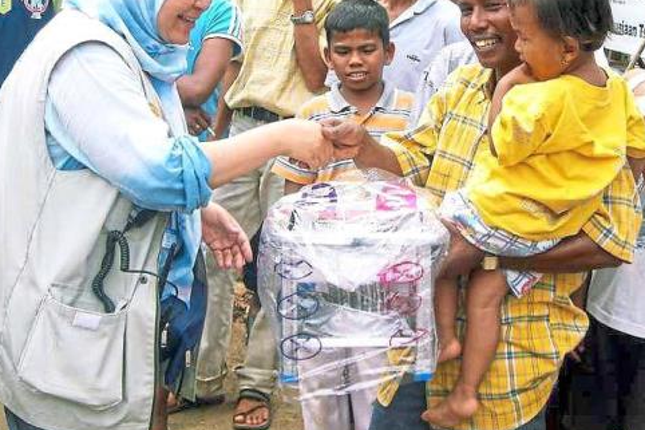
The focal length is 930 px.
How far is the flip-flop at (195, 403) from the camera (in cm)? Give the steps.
Endpoints: (167, 408), (224, 397)
Real span ≈ 25.9 cm
Apparent span = sqrt((224 - 167)^2 + (408 - 397)^2) = 58 px
Distance = focal length * real span / apparent span = 930 * 25.9 / 58 = 415.3 cm
